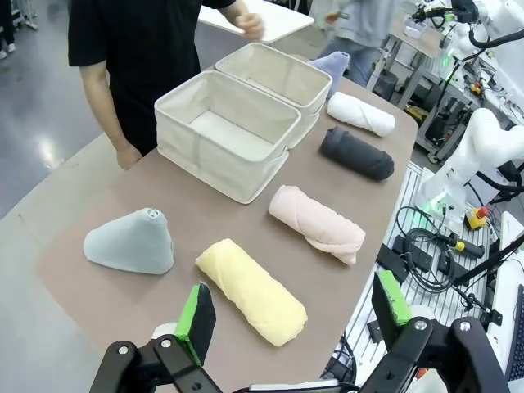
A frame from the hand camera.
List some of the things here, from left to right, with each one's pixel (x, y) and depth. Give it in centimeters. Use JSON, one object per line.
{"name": "light blue rolled towel", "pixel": [140, 241], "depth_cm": 45.7}
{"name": "beige fabric storage bin", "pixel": [227, 133], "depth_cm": 77.5}
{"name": "yellow rolled towel", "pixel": [266, 304], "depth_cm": 47.9}
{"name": "white table", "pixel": [280, 22], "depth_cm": 134.7}
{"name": "beige fabric storage bin", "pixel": [300, 84], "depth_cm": 85.8}
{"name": "pink rolled towel", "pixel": [327, 231], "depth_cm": 58.7}
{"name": "light blue rolled towel", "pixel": [335, 64], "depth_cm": 85.2}
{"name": "dark gray rolled towel", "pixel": [338, 145], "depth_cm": 75.2}
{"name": "white rolled towel", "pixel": [345, 108], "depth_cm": 86.1}
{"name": "white table", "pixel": [510, 275], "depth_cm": 79.5}

